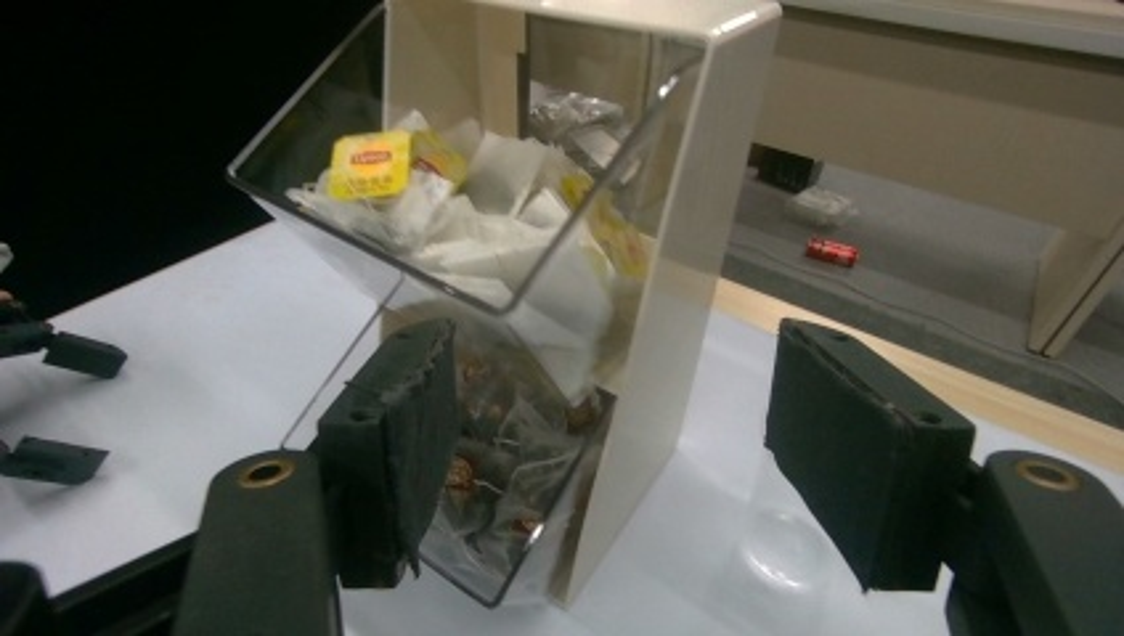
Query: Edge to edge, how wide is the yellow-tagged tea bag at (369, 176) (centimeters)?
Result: ~2.8cm
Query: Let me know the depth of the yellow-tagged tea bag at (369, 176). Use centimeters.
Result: ~19.9cm
